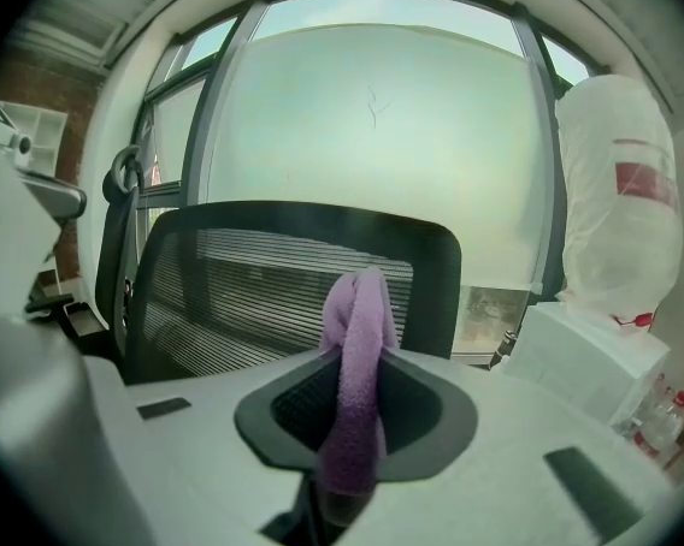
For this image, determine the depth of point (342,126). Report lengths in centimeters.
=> about 60.6 cm
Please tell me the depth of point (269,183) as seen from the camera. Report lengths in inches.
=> about 28.5 in
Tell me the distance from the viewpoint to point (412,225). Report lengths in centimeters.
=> about 14.6 cm
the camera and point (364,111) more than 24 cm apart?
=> yes
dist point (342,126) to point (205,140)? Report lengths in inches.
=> about 27.9 in
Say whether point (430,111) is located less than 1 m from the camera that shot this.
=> yes
